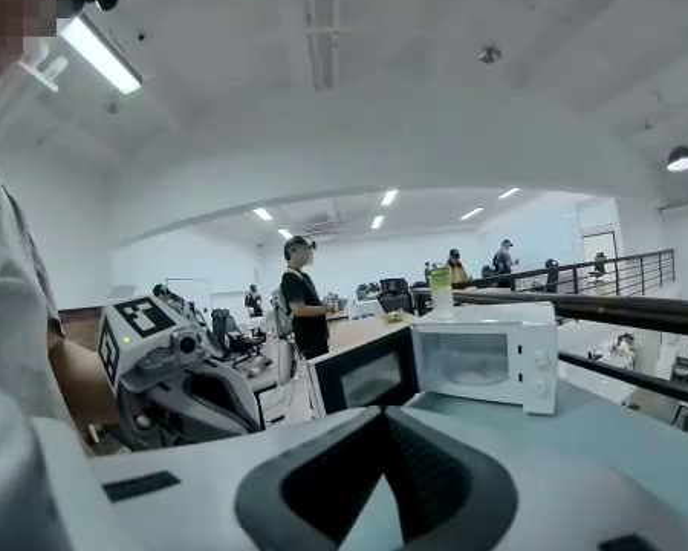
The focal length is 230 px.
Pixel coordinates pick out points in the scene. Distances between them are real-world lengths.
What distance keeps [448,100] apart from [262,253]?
14.942 ft

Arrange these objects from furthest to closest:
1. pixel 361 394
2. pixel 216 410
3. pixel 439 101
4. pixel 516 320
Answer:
pixel 439 101, pixel 361 394, pixel 516 320, pixel 216 410

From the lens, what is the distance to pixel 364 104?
2.236 metres

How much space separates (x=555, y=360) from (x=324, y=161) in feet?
8.124

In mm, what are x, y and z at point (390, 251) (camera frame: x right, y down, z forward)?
(1011, -528, 4966)

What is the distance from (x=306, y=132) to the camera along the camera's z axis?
2.293m

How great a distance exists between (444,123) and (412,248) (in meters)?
2.992

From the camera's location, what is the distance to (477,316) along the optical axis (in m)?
0.611

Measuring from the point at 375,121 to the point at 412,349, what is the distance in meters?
2.454

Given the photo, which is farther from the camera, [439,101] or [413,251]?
[413,251]

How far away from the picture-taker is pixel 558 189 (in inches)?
89.29

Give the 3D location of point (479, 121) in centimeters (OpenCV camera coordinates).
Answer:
(152.4, -189.1, 218.2)

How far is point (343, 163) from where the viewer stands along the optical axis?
7.556 ft

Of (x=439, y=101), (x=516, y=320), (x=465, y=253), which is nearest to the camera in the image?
(x=516, y=320)

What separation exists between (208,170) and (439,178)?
8.324ft

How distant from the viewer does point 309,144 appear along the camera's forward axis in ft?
7.546

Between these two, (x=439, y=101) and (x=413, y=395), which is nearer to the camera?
(x=413, y=395)

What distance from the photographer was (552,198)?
3.763 meters

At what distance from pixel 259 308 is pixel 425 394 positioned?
14.684 ft

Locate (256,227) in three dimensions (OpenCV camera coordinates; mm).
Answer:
(-1953, -1062, 5072)

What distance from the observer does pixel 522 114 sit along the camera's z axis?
2.124 metres

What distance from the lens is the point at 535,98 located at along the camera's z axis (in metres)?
2.074
